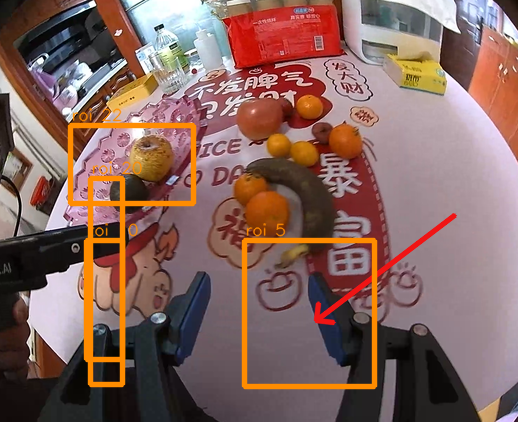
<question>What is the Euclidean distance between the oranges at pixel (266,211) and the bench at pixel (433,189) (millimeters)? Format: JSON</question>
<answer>{"value_mm": 224}</answer>
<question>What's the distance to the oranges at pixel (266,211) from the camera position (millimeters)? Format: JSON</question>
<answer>{"value_mm": 205}</answer>
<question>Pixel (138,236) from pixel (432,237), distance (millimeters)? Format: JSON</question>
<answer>{"value_mm": 377}</answer>
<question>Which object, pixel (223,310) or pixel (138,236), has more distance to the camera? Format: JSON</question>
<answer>{"value": "pixel (138,236)"}</answer>
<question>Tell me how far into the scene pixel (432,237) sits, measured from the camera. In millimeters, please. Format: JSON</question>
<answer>{"value_mm": 185}</answer>
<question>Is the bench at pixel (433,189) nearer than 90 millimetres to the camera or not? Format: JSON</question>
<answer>{"value": false}</answer>
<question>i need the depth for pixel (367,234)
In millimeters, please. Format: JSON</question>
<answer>{"value_mm": 206}</answer>
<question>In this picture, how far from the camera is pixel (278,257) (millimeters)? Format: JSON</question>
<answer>{"value_mm": 215}</answer>
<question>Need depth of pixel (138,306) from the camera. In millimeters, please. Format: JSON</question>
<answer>{"value_mm": 214}</answer>
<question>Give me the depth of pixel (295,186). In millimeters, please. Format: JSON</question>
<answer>{"value_mm": 224}</answer>
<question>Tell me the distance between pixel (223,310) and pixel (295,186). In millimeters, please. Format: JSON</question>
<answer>{"value_mm": 149}</answer>
